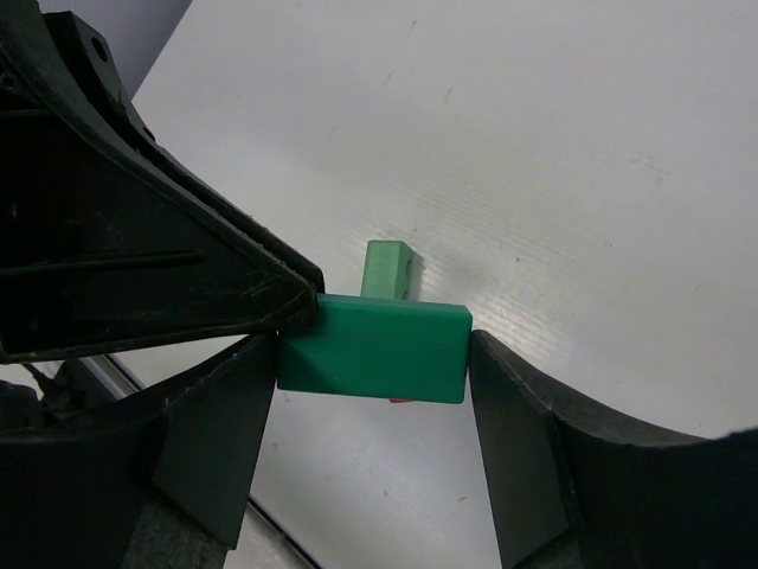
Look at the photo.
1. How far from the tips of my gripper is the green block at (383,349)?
0.006 metres
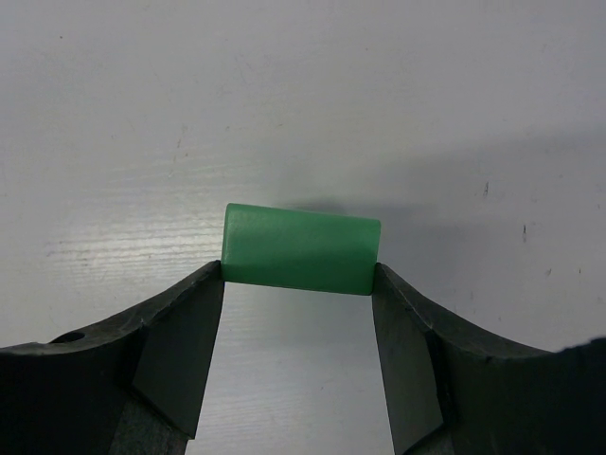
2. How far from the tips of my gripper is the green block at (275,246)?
0.016 metres
